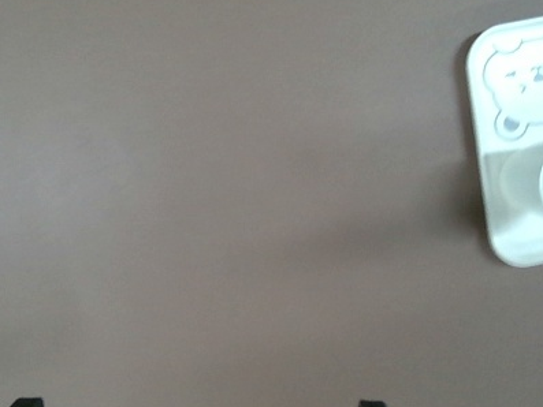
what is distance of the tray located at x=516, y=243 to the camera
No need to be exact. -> 20 in
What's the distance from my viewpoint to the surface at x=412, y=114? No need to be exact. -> 20 in
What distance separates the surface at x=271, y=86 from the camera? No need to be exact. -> 19 in
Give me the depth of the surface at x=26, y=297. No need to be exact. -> 19 in
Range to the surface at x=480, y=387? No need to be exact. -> 21 in
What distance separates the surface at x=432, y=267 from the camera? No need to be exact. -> 20 in
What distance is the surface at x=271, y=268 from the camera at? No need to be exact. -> 20 in
